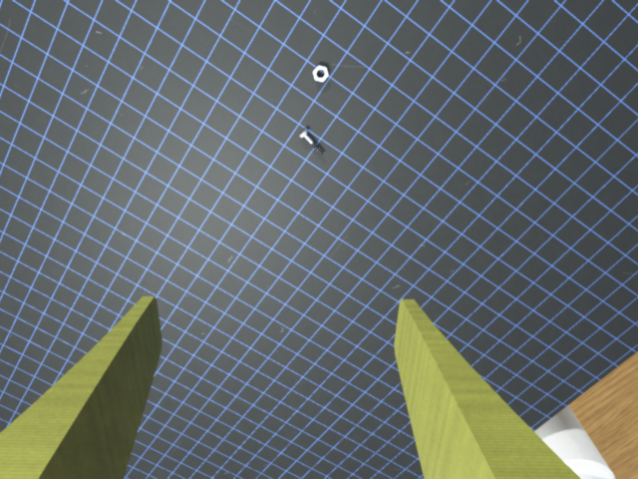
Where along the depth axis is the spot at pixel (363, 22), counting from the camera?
About 327 mm.

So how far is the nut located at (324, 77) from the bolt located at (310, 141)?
About 46 mm.

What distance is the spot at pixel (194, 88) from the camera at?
About 342 mm.

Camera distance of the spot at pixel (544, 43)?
About 336 mm.

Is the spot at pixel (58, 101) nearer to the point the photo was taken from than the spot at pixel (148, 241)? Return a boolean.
True

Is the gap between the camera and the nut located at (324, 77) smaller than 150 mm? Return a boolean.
False

